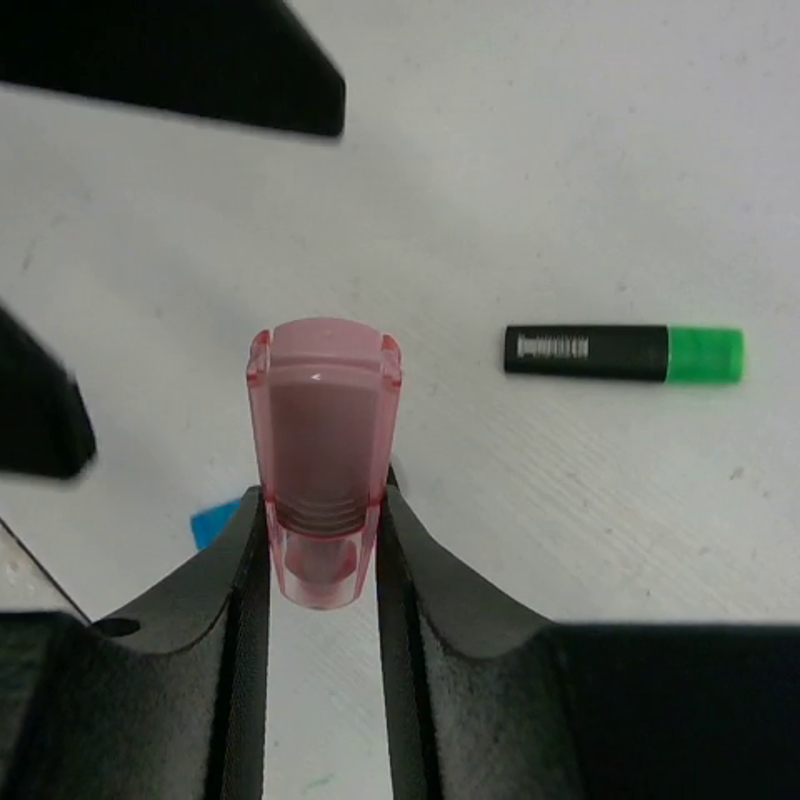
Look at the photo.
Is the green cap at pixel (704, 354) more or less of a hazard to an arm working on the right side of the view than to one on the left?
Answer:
More
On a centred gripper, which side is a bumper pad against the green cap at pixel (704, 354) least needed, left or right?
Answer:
Left
